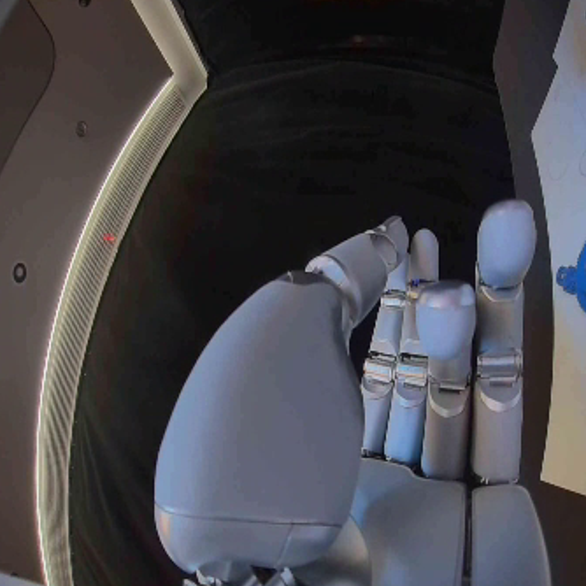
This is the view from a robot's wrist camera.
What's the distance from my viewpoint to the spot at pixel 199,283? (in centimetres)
83.1 centimetres.

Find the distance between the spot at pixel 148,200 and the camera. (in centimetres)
127.7 centimetres.

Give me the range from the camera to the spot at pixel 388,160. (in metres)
0.626 metres.

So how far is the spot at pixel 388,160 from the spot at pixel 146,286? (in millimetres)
1045 millimetres.

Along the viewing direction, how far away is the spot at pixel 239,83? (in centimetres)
120.3 centimetres.

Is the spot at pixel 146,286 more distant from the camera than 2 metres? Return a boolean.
False

